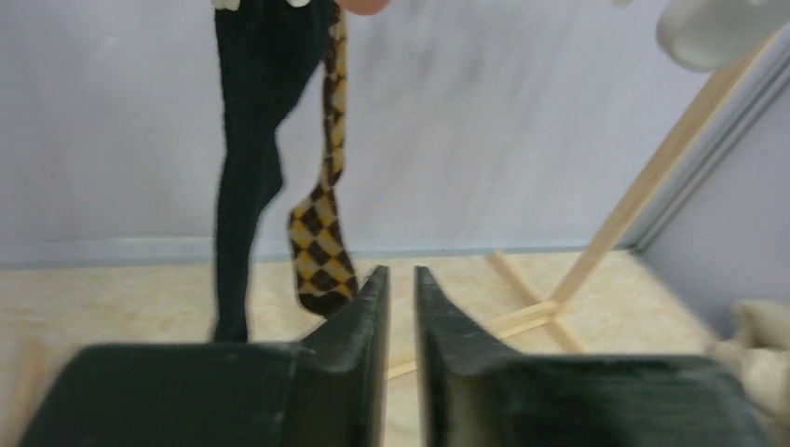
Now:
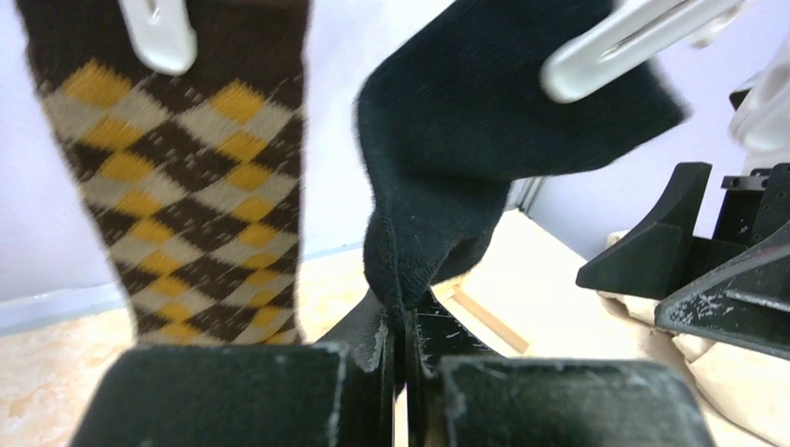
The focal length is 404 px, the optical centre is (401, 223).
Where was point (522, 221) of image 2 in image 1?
[632, 263]
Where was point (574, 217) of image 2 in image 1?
[695, 272]
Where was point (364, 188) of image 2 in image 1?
hidden
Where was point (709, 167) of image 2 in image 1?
out of view
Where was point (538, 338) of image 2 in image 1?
hidden
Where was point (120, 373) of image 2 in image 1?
on the gripper
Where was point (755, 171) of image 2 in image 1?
out of view
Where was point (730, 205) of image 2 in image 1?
out of view
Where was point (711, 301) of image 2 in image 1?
out of view
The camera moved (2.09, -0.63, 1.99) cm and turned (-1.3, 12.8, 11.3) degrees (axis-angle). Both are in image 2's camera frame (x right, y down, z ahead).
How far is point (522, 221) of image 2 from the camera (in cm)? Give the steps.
Same point in image 1: (632, 263)
Lens distortion: small
With the camera's turn undone = (632, 263) rotated by (1.3, -12.8, -11.3) degrees = (527, 217)
Shift in x = 527 - 522 = 5 px, too small to triangulate
Depth by eye ≈ 87.0 cm
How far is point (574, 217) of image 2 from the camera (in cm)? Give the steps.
Same point in image 1: (695, 272)
Lens distortion: small
With the camera's turn undone = (695, 272) rotated by (1.3, -12.8, -11.3) degrees = (577, 214)
Shift in x = 577 - 574 = 3 px, too small to triangulate
Depth by eye ≈ 89.3 cm
